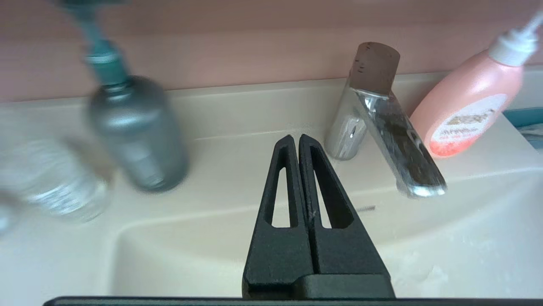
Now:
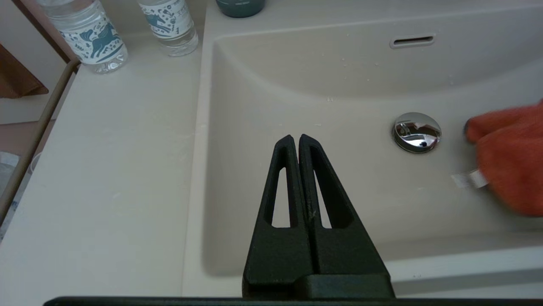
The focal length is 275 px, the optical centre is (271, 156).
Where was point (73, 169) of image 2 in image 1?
out of view
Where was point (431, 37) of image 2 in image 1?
[372, 205]
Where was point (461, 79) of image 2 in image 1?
[404, 233]
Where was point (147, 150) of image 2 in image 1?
out of view
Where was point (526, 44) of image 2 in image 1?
[459, 205]
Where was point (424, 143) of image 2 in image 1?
out of view
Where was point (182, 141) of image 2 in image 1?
out of view
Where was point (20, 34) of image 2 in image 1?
out of view
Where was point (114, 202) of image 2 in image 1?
out of view
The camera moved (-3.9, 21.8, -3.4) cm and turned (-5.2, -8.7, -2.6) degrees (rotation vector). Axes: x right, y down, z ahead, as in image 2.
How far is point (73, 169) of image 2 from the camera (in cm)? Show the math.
In image 1: out of view, so can't triangulate
Depth by eye ~ 35.3 cm
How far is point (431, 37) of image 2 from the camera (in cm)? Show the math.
In image 1: (372, 205)
Lens distortion: small
Corrected for the turn = (372, 205) rotated by (5.2, 8.7, 2.6) degrees = (419, 188)
Shift in y = 188 - 37 = 151 px
Pixels from centre = 188 - 156 = 32 px
Depth = (focal length * move down - pixels from centre * move ahead) / shift = (275 * 21.8 - 32 * (-3.4)) / 151 = (5995 - (-108.8)) / 151 = 6103.8 / 151 = 40.4 cm
